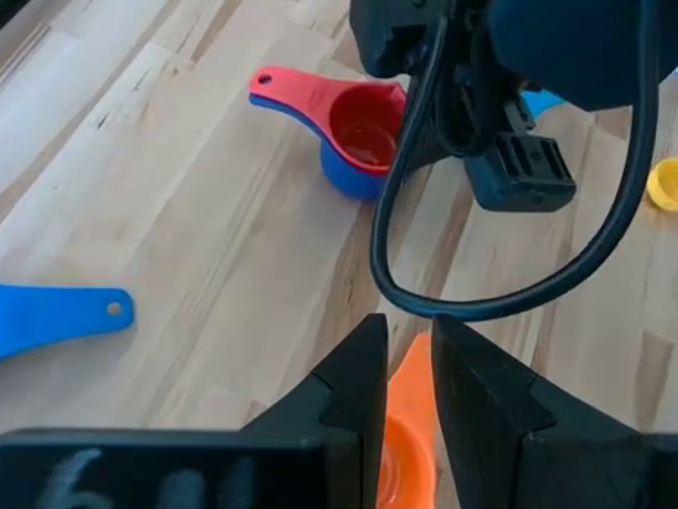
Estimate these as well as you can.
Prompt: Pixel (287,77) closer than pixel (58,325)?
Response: no

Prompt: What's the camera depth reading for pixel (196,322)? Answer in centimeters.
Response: 34.3 cm

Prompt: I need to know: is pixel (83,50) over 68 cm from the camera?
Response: no

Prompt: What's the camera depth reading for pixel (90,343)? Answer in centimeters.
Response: 32.8 cm

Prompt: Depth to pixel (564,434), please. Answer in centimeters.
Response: 5.5 cm

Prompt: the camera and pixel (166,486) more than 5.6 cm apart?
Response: no

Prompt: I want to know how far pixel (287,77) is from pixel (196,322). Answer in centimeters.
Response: 19.4 cm

